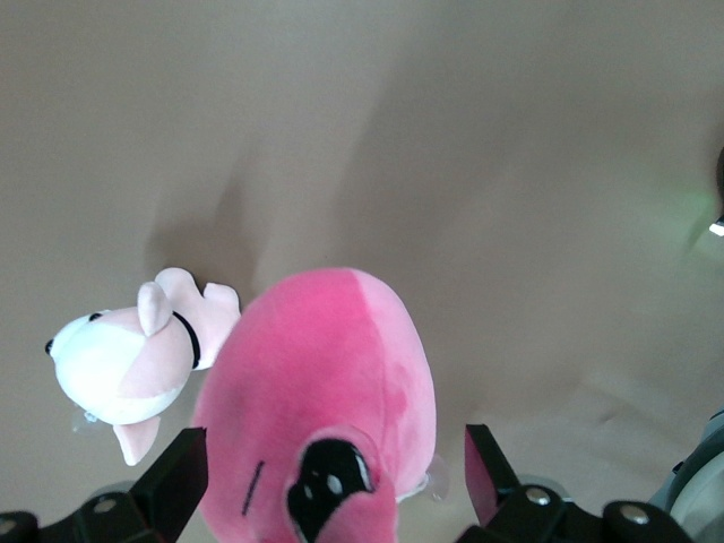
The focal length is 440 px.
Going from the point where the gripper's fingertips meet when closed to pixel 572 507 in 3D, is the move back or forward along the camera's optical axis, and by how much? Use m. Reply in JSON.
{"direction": "back", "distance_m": 0.058}

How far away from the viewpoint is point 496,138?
0.479 metres

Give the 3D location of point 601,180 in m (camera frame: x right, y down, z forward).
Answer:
(0.274, -0.108, 0.504)

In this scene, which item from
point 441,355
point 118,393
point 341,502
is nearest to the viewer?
point 341,502

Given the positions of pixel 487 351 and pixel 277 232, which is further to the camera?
pixel 487 351

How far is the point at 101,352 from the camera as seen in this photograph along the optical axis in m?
0.358

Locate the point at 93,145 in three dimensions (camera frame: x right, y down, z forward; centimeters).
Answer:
(-28.0, -13.2, 44.8)

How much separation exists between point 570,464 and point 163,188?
0.677 meters

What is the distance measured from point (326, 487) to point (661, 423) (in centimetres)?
67.8

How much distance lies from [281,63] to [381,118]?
0.114 meters

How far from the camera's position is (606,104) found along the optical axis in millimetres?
475

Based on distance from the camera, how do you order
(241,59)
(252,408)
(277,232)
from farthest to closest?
(277,232) > (241,59) > (252,408)

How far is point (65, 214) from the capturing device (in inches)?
18.49

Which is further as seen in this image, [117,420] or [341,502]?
[117,420]

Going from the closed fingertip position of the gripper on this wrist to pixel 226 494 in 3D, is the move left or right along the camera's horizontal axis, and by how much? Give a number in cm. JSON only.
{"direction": "left", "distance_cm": 4.5}

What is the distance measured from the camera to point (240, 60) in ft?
1.415

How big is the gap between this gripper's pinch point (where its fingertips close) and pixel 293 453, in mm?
25

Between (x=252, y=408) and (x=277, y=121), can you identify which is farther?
(x=277, y=121)

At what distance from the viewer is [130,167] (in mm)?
459

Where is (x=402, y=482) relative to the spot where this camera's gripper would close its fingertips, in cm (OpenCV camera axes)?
(2.8, 3.4, 3.2)

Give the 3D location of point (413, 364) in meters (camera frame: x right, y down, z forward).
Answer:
(0.025, 0.047, 0.227)

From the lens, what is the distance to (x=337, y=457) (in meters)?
0.165

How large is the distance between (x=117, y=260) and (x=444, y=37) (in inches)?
16.83

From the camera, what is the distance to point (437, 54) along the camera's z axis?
0.444 meters

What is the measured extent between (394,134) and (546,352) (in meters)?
0.350

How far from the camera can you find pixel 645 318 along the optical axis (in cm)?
57.6

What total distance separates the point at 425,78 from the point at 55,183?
0.404 m
